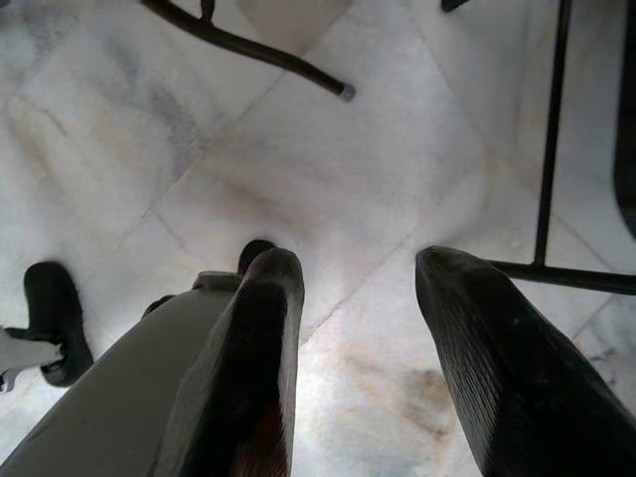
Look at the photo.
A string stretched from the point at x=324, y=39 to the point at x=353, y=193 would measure 24.4cm.
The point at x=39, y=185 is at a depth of 61.4cm.
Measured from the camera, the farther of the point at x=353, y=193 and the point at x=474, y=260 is the point at x=353, y=193.
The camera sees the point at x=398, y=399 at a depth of 63.8cm.
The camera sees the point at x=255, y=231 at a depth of 62.3cm.
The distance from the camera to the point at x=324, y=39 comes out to 62.0cm.
